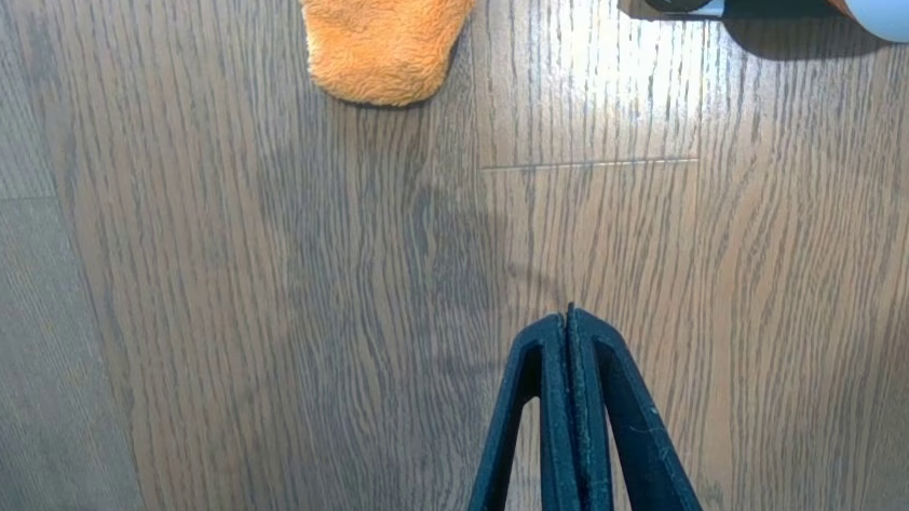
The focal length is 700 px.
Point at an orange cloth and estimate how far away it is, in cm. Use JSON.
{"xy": [384, 16], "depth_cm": 35.1}
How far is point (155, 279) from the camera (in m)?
0.432
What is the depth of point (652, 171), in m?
0.410
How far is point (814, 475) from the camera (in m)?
0.481
